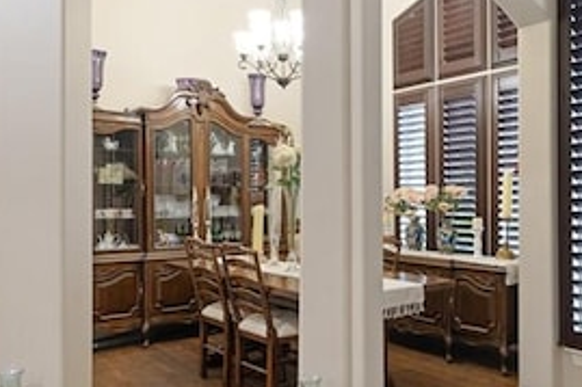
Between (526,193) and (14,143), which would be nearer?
(14,143)

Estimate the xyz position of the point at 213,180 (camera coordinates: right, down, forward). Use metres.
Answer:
(-0.66, -0.12, 5.73)

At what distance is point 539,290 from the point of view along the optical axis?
3.36m

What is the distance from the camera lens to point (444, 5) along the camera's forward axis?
4.95 m

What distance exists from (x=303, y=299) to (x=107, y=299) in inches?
120

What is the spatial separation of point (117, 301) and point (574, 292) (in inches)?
139

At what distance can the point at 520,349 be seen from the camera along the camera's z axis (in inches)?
138

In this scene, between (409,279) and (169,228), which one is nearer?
(409,279)

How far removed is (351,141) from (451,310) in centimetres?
253

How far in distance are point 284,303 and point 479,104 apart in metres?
2.18

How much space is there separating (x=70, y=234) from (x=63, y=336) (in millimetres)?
411

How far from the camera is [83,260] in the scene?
8.97 ft

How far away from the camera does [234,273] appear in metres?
3.78

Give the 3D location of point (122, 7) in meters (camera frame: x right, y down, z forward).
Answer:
(-1.43, -1.64, 5.66)

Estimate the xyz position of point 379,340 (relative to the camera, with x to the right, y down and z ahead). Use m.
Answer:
(0.37, 0.59, 2.44)

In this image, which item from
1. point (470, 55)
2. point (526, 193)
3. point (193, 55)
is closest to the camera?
point (526, 193)

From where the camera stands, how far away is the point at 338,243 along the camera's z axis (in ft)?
7.92

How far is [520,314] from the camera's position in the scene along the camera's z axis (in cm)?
351

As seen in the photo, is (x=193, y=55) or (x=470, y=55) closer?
(x=470, y=55)

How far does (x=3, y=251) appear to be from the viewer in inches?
107

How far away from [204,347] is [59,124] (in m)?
2.14

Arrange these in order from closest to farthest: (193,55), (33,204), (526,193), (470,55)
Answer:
1. (33,204)
2. (526,193)
3. (470,55)
4. (193,55)

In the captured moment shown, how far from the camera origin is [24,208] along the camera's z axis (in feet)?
8.78
